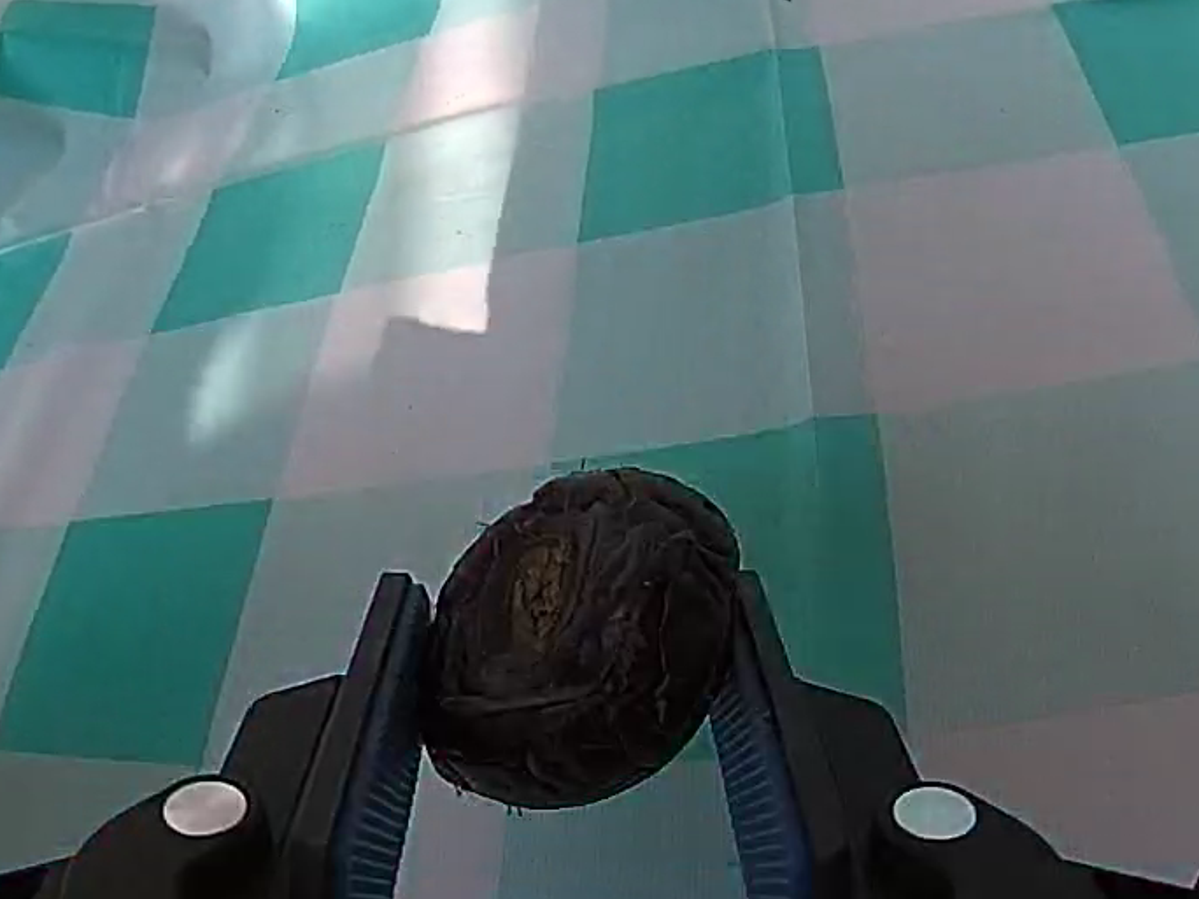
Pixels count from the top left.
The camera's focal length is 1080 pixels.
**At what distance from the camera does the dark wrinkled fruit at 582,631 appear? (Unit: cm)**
Looks like 10 centimeters.

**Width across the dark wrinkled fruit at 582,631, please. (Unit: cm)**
That'd be about 3 centimeters.

